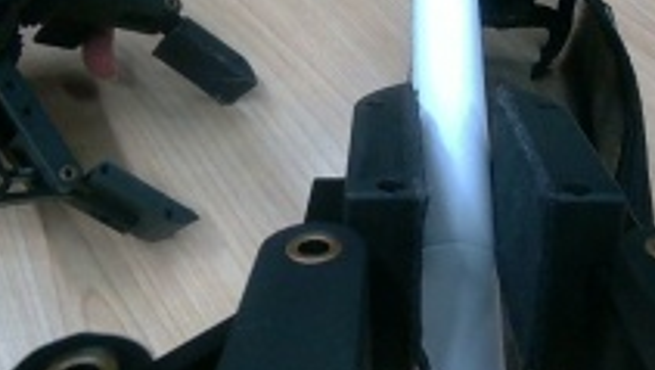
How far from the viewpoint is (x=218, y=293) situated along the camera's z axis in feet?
0.82

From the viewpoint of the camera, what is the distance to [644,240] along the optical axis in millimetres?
72

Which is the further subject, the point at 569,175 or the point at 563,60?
the point at 563,60

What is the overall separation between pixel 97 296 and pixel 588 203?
0.696ft

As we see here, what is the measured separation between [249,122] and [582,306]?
22.9 cm

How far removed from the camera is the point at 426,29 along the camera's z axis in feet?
0.43

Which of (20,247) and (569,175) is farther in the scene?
(20,247)

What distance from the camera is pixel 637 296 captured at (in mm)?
67

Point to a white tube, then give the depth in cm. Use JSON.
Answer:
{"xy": [451, 54], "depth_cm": 12.3}

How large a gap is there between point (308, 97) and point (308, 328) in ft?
0.80

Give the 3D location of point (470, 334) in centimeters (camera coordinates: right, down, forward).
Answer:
(2.0, 2.1, 9.5)

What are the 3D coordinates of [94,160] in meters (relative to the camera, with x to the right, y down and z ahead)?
(-0.094, -0.011, 0.286)

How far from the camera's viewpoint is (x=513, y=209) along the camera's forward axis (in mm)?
88

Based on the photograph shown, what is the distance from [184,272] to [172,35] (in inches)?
3.70

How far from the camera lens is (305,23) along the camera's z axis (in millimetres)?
330

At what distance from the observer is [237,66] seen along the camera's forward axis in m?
0.28

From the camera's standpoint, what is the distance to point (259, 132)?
0.956ft

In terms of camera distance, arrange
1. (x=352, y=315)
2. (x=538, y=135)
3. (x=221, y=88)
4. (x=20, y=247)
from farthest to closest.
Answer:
(x=221, y=88) → (x=20, y=247) → (x=538, y=135) → (x=352, y=315)
